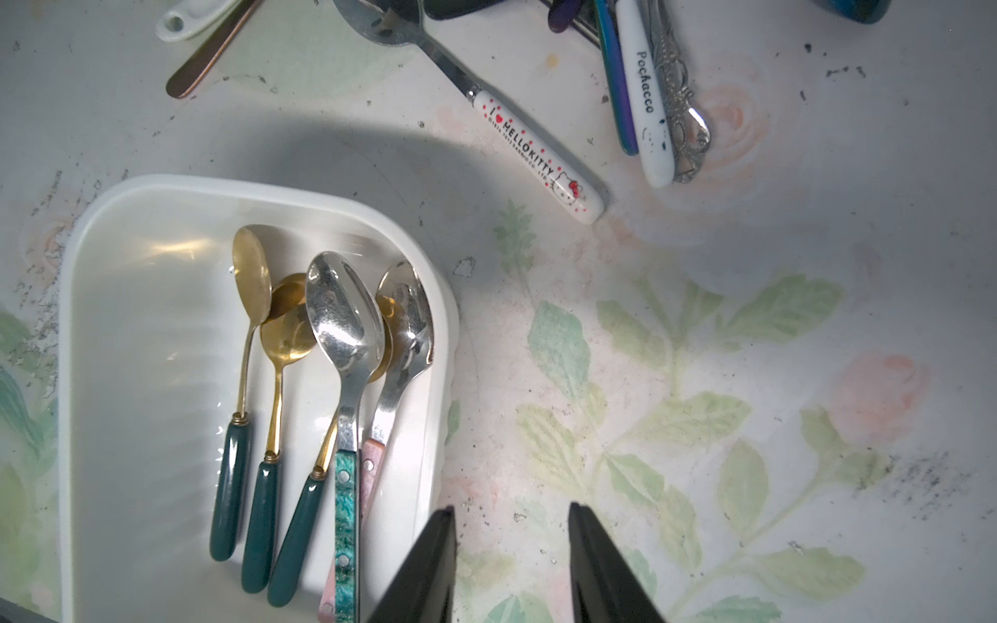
(1) Taking max over x of the image's centre point and the white storage box at pixel (146, 404), which would be picked, the centre or the object?
[A] the centre
[B] the object
Solution: A
(2) Poking the white storage box at pixel (146, 404) so it moves away from the image's vertical centre line: right or left side?
[A] right
[B] left
Solution: A
